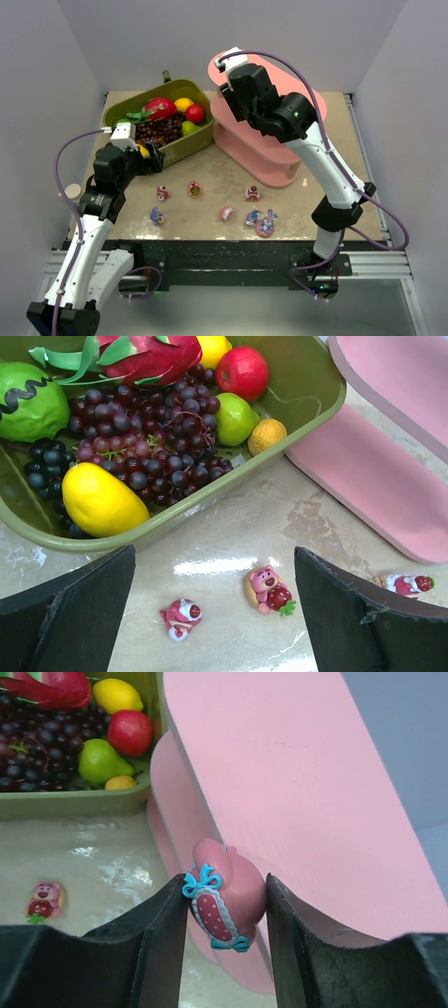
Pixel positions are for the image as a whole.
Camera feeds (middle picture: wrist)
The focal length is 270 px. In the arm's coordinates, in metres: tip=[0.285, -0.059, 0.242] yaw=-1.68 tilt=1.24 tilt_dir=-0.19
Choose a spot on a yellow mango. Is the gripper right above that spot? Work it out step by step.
Yellow mango: at (102, 500)
Where the gripper would land: (181, 589)
Gap right in the image: about -0.088 m
Gap up in the image: about 0.070 m
Image right, in the arm's axes = (cos(yaw), sin(yaw)) = (cos(-1.68), sin(-1.68)) = (-0.109, -0.994)
Image up, in the arm's axes = (-sin(yaw), cos(yaw)) = (0.994, -0.109)
Move = gap right * image right + gap up * image up = -0.088 * (-0.109, -0.994) + 0.070 * (0.994, -0.109) = (0.079, 0.080) m
New position = tip + move = (0.285, -0.059) + (0.079, 0.080) = (0.364, 0.021) m
Distance to move = sqrt(0.079^2 + 0.080^2) = 0.112 m
Lined up (within 0.02 m)? 0.112 >= 0.02, so no
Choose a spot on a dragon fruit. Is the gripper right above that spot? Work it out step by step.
Dragon fruit: at (157, 353)
Where the gripper would land: (181, 589)
Gap right in the image: about -0.053 m
Gap up in the image: about 0.247 m
Image right, in the arm's axes = (cos(yaw), sin(yaw)) = (cos(-1.68), sin(-1.68)) = (-0.109, -0.994)
Image up, in the arm's axes = (-sin(yaw), cos(yaw)) = (0.994, -0.109)
Move = gap right * image right + gap up * image up = -0.053 * (-0.109, -0.994) + 0.247 * (0.994, -0.109) = (0.251, 0.026) m
New position = tip + move = (0.285, -0.059) + (0.251, 0.026) = (0.536, -0.033) m
Distance to move = sqrt(0.251^2 + 0.026^2) = 0.252 m
Lined up (within 0.02 m)? 0.252 >= 0.02, so no
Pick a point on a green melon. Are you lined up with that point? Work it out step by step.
Green melon: at (32, 402)
Where the gripper would land: (181, 589)
Gap right in the image: about -0.165 m
Gap up in the image: about 0.162 m
Image right, in the arm's axes = (cos(yaw), sin(yaw)) = (cos(-1.68), sin(-1.68)) = (-0.109, -0.994)
Image up, in the arm's axes = (-sin(yaw), cos(yaw)) = (0.994, -0.109)
Move = gap right * image right + gap up * image up = -0.165 * (-0.109, -0.994) + 0.162 * (0.994, -0.109) = (0.179, 0.146) m
New position = tip + move = (0.285, -0.059) + (0.179, 0.146) = (0.464, 0.087) m
Distance to move = sqrt(0.179^2 + 0.146^2) = 0.231 m
Lined up (within 0.02 m)? 0.231 >= 0.02, so no
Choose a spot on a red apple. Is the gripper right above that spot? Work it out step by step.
Red apple: at (241, 372)
Where the gripper would land: (181, 589)
Gap right in the image: about 0.058 m
Gap up in the image: about 0.283 m
Image right, in the arm's axes = (cos(yaw), sin(yaw)) = (cos(-1.68), sin(-1.68)) = (-0.109, -0.994)
Image up, in the arm's axes = (-sin(yaw), cos(yaw)) = (0.994, -0.109)
Move = gap right * image right + gap up * image up = 0.058 * (-0.109, -0.994) + 0.283 * (0.994, -0.109) = (0.275, -0.088) m
New position = tip + move = (0.285, -0.059) + (0.275, -0.088) = (0.560, -0.147) m
Distance to move = sqrt(0.275^2 + (-0.088)^2) = 0.289 m
Lined up (within 0.02 m)? 0.289 >= 0.02, so no
